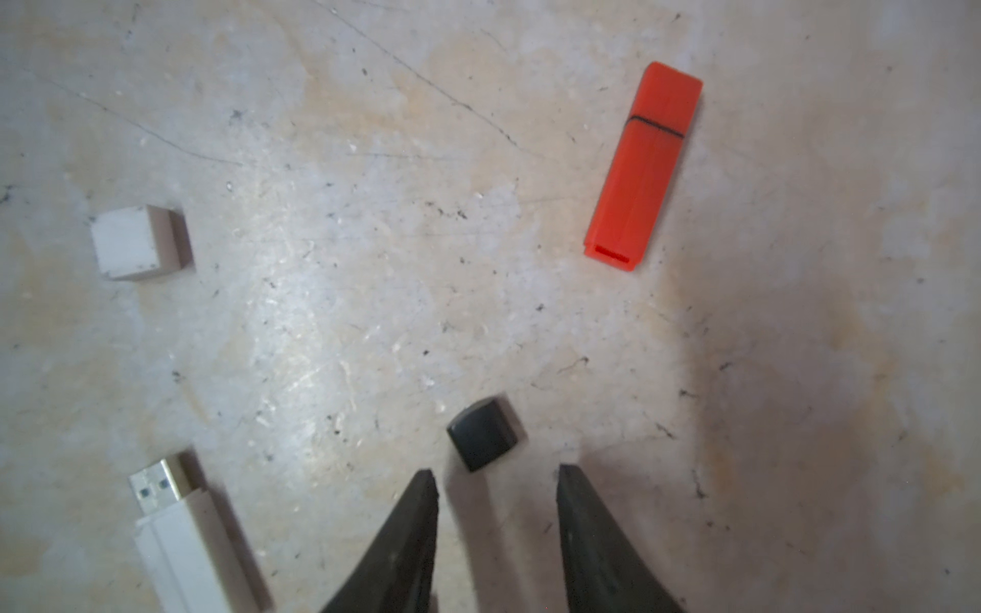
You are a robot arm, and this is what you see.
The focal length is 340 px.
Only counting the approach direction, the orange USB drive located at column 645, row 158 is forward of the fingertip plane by 1.8in.
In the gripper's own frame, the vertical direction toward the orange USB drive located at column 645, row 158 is up.
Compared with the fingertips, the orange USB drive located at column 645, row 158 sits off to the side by 1.7in to the right.
